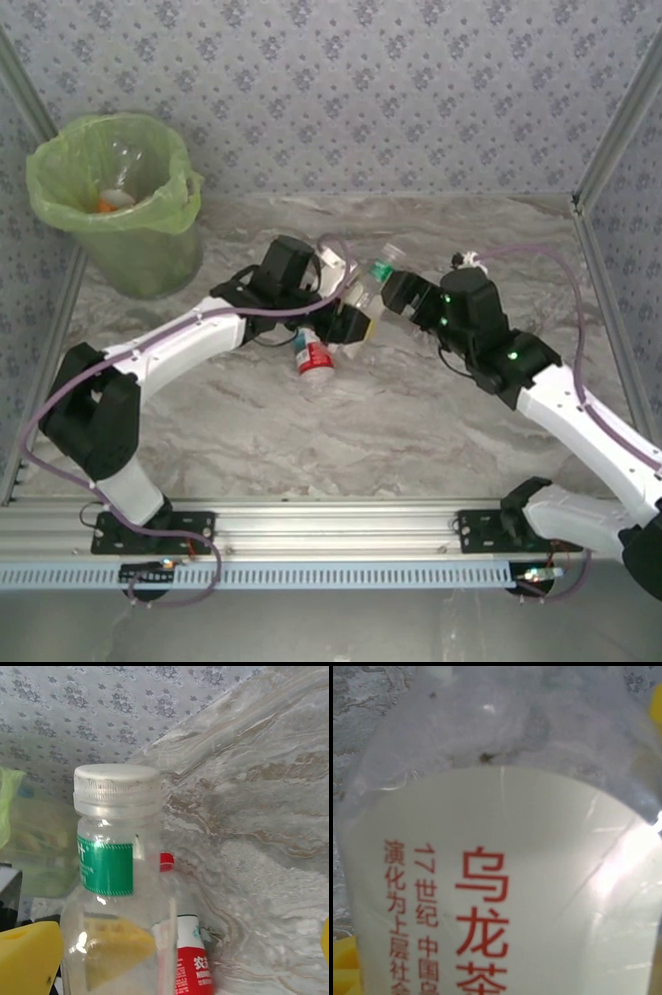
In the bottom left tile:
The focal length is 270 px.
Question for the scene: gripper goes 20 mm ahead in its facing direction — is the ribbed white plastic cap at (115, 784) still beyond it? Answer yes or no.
yes

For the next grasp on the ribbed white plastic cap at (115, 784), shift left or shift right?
left

